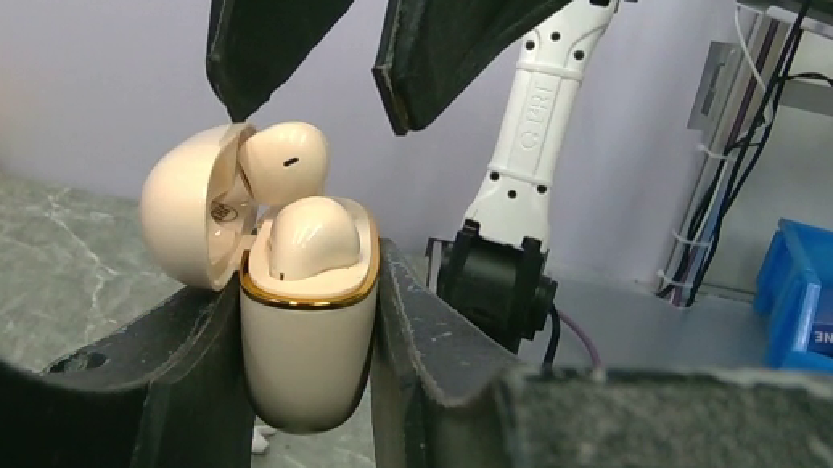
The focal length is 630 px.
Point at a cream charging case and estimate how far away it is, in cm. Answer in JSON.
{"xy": [306, 327], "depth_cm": 9.3}
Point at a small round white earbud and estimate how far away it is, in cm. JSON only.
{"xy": [312, 238], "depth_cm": 9.9}
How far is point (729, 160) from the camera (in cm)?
69.3
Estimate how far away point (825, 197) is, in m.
0.73
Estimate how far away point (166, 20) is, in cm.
79.1
